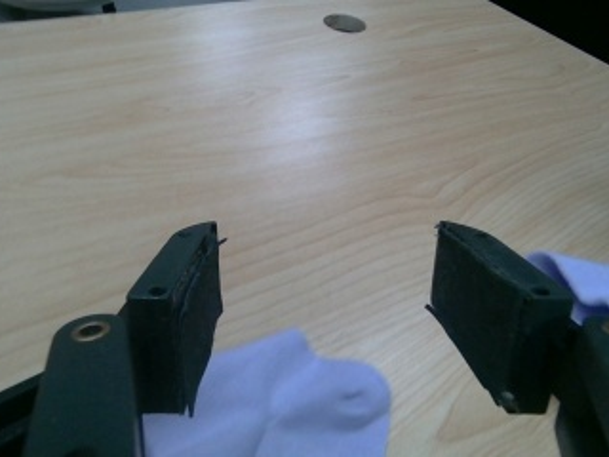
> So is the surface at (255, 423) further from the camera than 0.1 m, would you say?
Yes.
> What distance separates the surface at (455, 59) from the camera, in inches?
Around 17.5 in.
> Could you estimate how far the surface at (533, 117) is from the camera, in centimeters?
Around 38.3 cm.
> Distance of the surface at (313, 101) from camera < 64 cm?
Yes.
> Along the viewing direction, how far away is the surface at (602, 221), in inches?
Around 11.7 in.
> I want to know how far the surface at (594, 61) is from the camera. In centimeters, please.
Around 48.6 cm.
